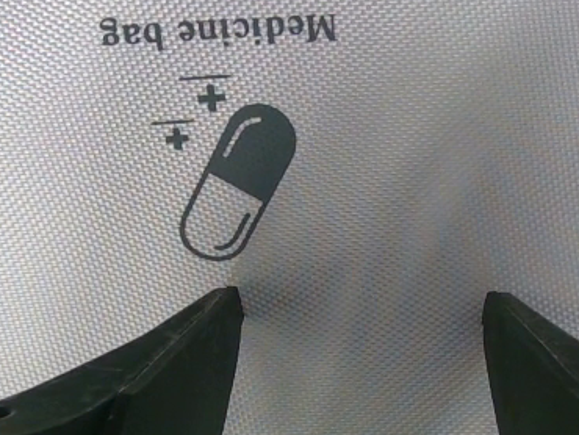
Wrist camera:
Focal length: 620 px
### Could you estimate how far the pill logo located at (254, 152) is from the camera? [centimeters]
14 cm, roughly.

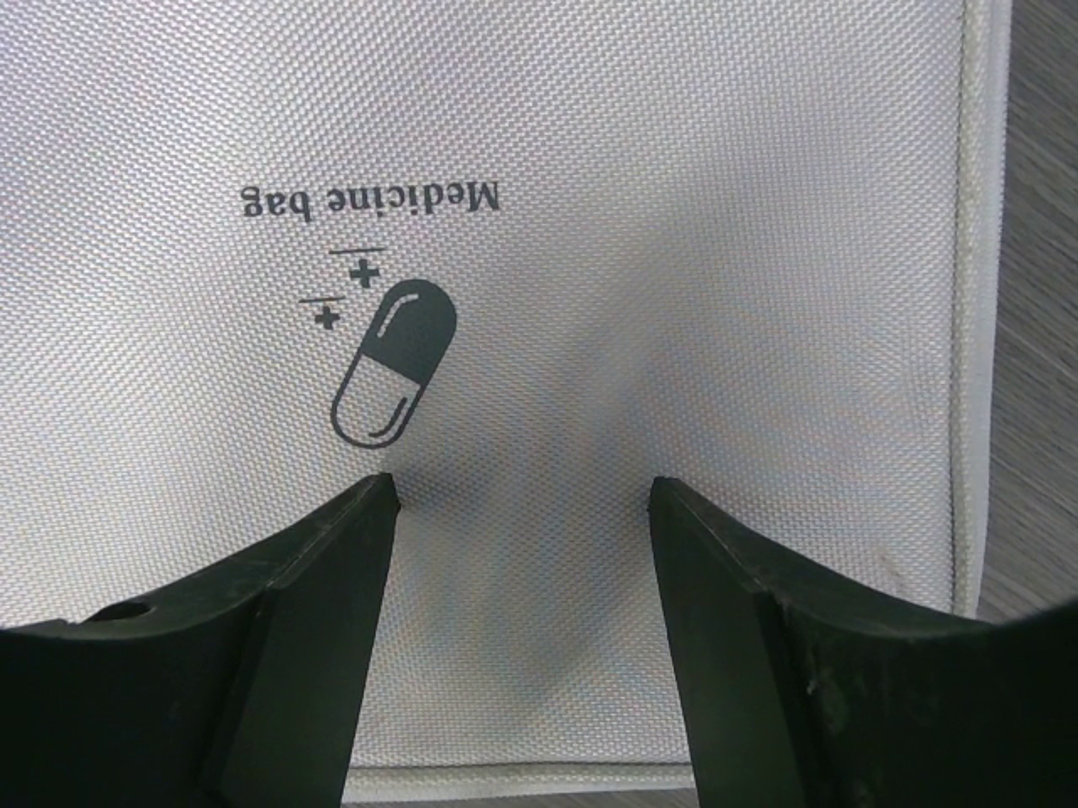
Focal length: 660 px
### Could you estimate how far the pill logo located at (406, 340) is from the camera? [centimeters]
14 cm, roughly.

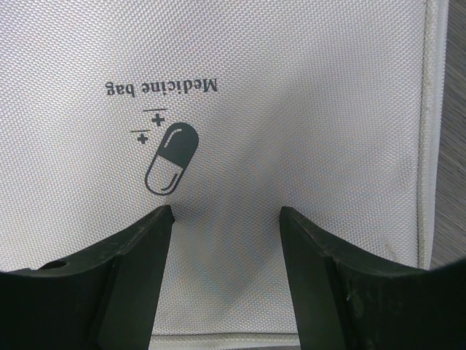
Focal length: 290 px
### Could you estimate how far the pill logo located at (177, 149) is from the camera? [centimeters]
15 cm, roughly.

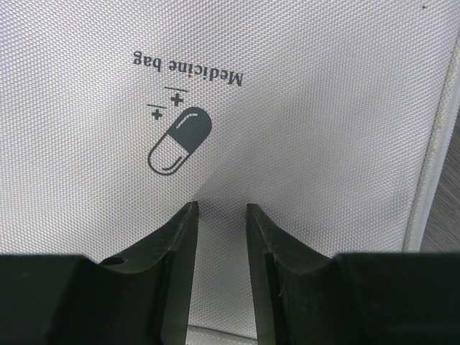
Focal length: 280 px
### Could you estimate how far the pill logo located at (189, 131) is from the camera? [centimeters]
14 cm, roughly.

